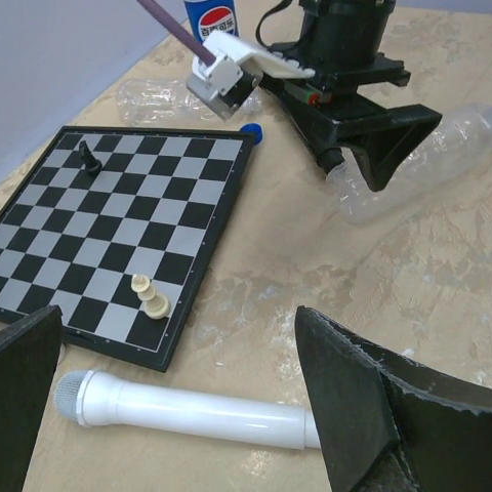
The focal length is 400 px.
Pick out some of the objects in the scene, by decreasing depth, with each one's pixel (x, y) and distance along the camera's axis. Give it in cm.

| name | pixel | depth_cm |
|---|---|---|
| clear plastic bottle | [140, 101] | 59.7 |
| black chess piece | [92, 165] | 52.8 |
| blue bottle cap | [255, 128] | 51.9 |
| white chess piece | [157, 305] | 37.7 |
| white microphone | [89, 399] | 33.1 |

